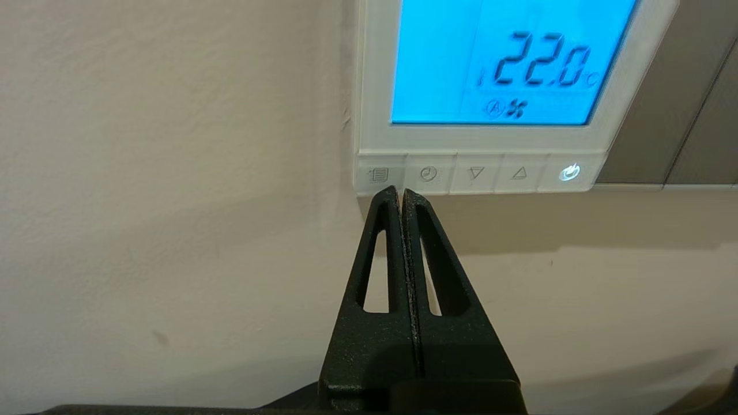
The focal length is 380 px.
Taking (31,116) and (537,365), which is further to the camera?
(537,365)

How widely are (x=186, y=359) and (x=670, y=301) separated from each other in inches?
10.45

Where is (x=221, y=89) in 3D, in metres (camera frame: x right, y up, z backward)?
(-0.046, 0.039, -0.116)

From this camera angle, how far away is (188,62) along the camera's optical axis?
11.0cm

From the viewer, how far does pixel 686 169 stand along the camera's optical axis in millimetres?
135

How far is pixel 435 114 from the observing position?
0.112 metres

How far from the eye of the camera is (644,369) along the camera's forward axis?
253 millimetres

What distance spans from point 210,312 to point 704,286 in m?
0.262

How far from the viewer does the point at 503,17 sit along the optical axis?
0.099 m

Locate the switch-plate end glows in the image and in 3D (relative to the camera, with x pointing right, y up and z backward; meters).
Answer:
(569,172), at (0.069, 0.014, -0.129)

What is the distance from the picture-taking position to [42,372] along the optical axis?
0.593 feet

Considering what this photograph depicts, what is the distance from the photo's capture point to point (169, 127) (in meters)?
0.120

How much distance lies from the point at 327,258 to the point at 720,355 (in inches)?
11.19

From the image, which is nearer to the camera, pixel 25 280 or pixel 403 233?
pixel 403 233

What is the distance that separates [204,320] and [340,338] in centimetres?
12.3

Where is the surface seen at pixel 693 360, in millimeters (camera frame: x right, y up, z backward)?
(220, -100, -253)

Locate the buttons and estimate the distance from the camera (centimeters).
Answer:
(472,172), 12.4 centimeters

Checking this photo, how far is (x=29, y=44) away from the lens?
10.3 cm

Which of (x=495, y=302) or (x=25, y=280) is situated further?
(x=495, y=302)
